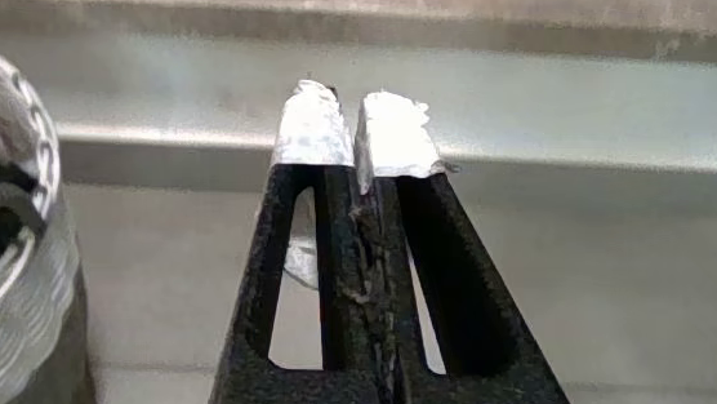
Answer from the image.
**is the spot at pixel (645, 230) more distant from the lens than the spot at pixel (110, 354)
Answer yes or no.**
Yes.

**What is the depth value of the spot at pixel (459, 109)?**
91.8 cm.

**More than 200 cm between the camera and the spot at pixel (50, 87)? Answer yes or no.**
No.

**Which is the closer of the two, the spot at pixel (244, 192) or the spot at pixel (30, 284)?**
The spot at pixel (30, 284).

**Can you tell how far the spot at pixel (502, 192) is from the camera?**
98.7 cm.

